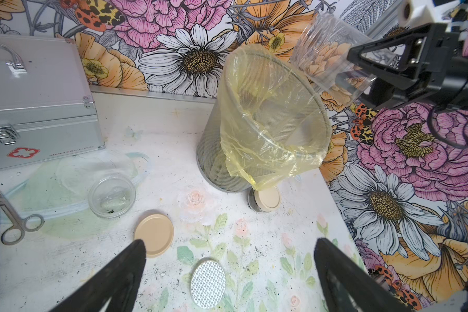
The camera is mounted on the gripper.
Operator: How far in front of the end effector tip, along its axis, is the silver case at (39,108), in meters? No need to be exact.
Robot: It's 0.21 m.
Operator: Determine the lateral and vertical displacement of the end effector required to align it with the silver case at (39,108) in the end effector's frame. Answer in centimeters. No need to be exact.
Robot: The gripper should go 30 cm to the left and 2 cm up.
